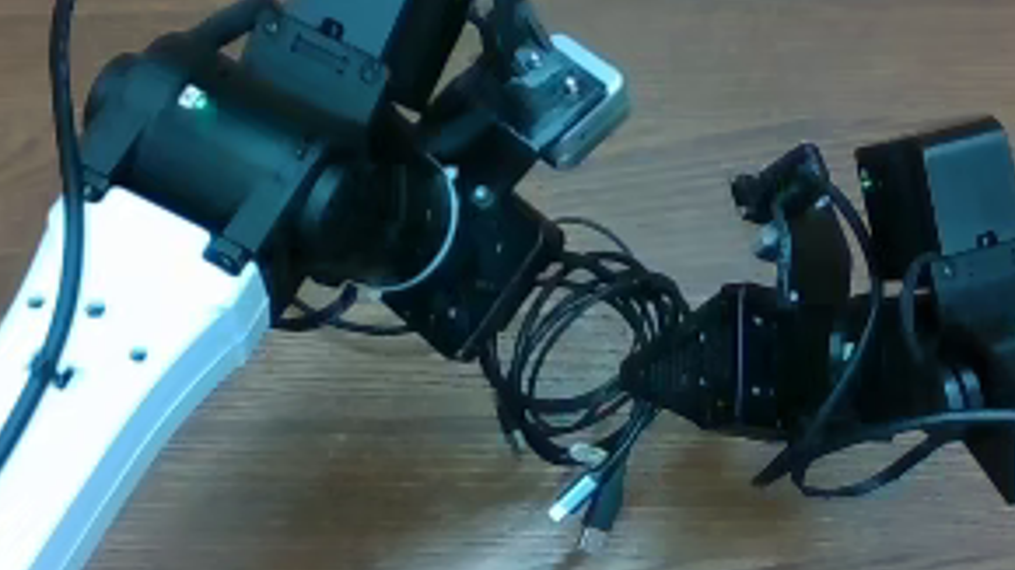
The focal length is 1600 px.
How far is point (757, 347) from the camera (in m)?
0.720
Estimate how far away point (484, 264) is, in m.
0.626
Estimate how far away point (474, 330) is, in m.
0.623
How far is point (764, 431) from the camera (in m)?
0.726
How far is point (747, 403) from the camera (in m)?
0.712
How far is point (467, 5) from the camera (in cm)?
55.8
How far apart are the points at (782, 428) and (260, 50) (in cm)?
32.1
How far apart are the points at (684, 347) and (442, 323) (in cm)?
19.5
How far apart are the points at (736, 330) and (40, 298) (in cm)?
35.7
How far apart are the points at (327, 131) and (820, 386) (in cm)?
31.9
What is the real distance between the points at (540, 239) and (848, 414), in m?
0.185
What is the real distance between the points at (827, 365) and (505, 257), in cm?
17.2
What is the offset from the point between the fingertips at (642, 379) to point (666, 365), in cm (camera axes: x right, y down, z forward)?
1.0, -0.7, -1.9
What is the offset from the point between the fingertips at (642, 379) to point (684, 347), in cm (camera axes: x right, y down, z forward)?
1.7, -1.6, -3.2
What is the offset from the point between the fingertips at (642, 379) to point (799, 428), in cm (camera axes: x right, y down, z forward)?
6.3, 2.1, -7.9
